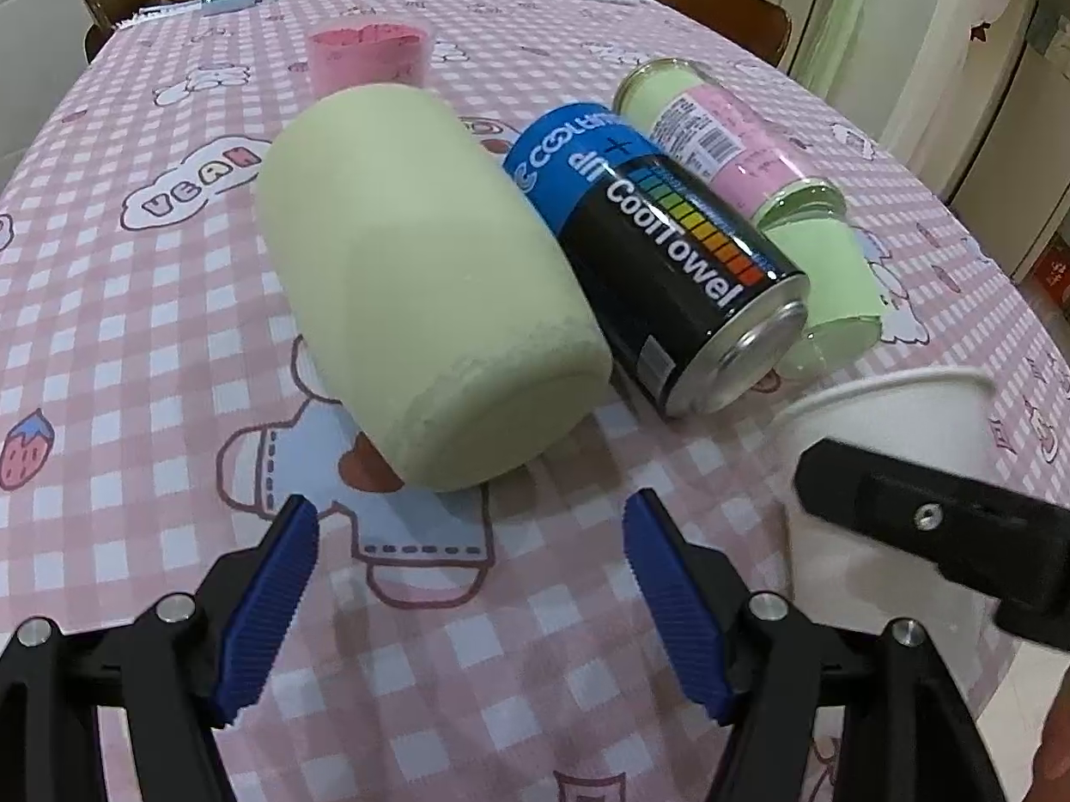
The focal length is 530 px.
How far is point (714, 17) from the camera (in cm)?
72.1
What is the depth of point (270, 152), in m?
0.143
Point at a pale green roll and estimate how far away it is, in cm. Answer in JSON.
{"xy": [442, 311], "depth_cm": 10.7}
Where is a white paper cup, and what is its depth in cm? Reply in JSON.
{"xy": [914, 423], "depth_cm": 8.8}
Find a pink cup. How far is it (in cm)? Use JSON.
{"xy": [346, 51], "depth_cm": 20.5}
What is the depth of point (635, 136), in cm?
16.9
